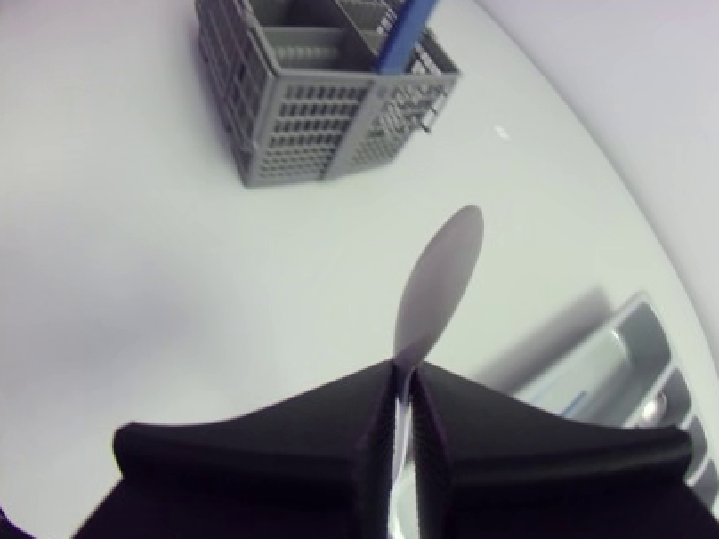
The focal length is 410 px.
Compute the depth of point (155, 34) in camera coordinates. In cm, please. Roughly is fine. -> approximately 34 cm
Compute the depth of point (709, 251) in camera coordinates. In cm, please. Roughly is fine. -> approximately 48 cm
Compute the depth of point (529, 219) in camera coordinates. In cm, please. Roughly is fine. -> approximately 42 cm
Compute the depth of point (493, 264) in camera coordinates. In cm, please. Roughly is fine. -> approximately 36 cm
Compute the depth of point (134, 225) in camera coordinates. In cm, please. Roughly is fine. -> approximately 25 cm
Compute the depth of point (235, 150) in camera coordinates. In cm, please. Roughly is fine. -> approximately 30 cm
